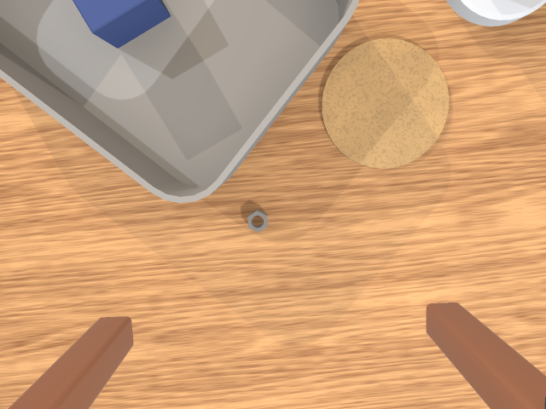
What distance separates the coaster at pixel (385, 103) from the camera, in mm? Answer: 340 millimeters
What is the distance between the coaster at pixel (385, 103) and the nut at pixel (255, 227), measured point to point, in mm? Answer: 146 millimeters
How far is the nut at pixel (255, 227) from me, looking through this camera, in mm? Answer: 352 millimeters
